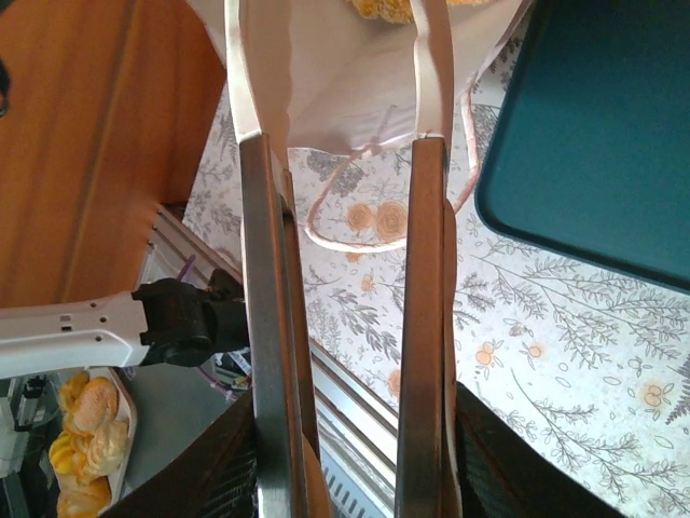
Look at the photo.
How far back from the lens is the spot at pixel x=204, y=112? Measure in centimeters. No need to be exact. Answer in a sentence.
Looking through the camera, the spot at pixel x=204, y=112 is about 70 cm away.
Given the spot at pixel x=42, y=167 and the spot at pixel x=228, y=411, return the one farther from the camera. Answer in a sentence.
For the spot at pixel x=42, y=167 versus the spot at pixel x=228, y=411, the deeper object is the spot at pixel x=42, y=167.
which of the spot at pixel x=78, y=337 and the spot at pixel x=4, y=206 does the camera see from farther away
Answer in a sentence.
Between the spot at pixel x=78, y=337 and the spot at pixel x=4, y=206, the object deeper in the scene is the spot at pixel x=4, y=206.
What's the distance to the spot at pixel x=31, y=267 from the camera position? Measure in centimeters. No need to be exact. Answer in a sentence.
The spot at pixel x=31, y=267 has a depth from the camera of 63 cm.
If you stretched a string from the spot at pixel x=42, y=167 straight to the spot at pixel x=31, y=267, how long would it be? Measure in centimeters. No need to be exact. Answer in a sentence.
Measured in 3D, the distance from the spot at pixel x=42, y=167 to the spot at pixel x=31, y=267 is 16 cm.
